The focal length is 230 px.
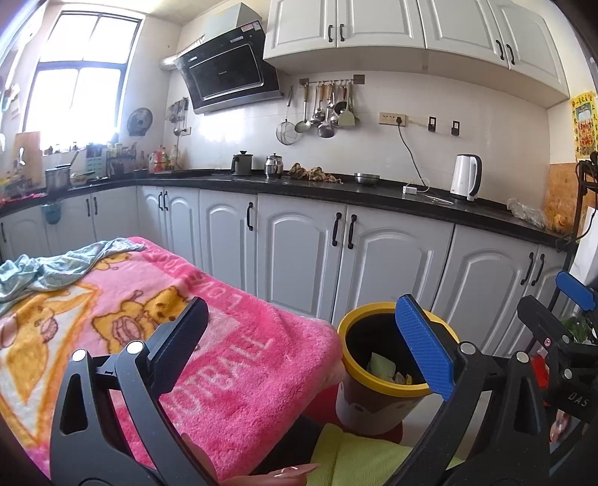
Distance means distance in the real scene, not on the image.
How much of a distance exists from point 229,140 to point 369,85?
1.119m

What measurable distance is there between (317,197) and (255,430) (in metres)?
0.763

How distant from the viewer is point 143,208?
1.487 m

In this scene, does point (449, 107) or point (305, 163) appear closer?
point (449, 107)

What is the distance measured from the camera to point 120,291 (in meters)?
0.378

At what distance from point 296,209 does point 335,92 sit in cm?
88.2

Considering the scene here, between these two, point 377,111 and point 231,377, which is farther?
point 377,111

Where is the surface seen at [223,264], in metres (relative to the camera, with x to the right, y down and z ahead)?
(-0.403, 0.140, 1.186)

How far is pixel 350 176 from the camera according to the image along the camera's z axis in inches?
50.98

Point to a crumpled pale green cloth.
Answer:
(45, 273)

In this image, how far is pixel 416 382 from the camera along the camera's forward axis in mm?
449

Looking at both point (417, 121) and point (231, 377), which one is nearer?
point (231, 377)

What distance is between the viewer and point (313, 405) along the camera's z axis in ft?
1.583

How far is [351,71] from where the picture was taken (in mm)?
1140

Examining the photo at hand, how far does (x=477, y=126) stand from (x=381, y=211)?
91.8 cm

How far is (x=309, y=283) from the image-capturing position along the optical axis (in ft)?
3.180

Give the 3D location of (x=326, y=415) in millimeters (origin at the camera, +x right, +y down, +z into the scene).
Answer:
(70, 452, 458)

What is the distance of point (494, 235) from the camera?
1.903ft
